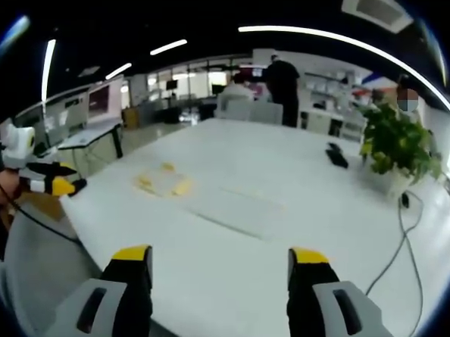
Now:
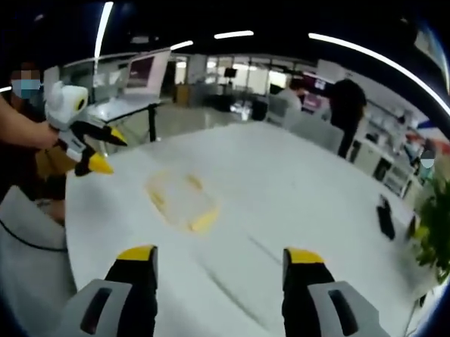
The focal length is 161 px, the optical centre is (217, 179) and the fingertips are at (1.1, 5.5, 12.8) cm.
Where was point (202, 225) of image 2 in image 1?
[183, 190]
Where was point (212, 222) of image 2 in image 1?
[190, 186]
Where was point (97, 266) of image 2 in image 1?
[112, 246]
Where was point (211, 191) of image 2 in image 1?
[183, 171]
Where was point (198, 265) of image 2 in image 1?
[188, 212]
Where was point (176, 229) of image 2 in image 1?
[163, 198]
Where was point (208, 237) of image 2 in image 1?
[190, 195]
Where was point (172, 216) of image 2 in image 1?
[159, 192]
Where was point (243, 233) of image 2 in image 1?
[216, 187]
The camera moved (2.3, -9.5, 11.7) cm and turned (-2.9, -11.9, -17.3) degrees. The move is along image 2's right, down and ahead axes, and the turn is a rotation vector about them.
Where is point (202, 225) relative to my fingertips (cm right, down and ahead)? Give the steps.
Match in image 1: (183, 190)
Lens distortion: small
With the camera's turn undone = (183, 190) rotated by (2.9, 11.9, 17.3) degrees = (216, 176)
Parallax in y = 176 − 225 = -49 px
Pixels from centre = 176 − 179 = -3 px
Depth = (focal length × move down − pixels from centre × move ahead) / parallax = (161 × (-9.5) − (-3) × 11.7) / (-49) = (-1529.5 − (-35.1)) / (-49) = -1494.4 / (-49) = 30.5 cm
Right of the camera ≈ -2.8 cm
Down from the camera ≈ 9.1 cm
From the fingertips = (right, down, depth) − fingertips = (-2.8, 9.1, 30.5) − (1.1, 5.5, 12.8) = (-3.9, 3.6, 17.7) cm
Between the fingers? no
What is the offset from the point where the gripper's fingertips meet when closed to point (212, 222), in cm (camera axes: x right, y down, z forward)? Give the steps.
Match in image 1: (190, 186)
Lens distortion: small
With the camera's turn undone = (190, 186) rotated by (2.9, 11.9, 17.3) degrees = (224, 175)
Parallax in y = 175 − 222 = -47 px
Pixels from centre = 175 − 179 = -4 px
Depth = (focal length × move down − pixels from centre × move ahead) / parallax = (161 × (-9.5) − (-4) × 11.7) / (-47) = (-1529.5 − (-46.8)) / (-47) = -1482.7 / (-47) = 31.5 cm
Right of the camera ≈ -0.9 cm
Down from the camera ≈ 8.7 cm
From the fingertips = (right, down, depth) − fingertips = (-0.9, 8.7, 31.5) − (1.1, 5.5, 12.8) = (-2.0, 3.2, 18.7) cm
Between the fingers? no
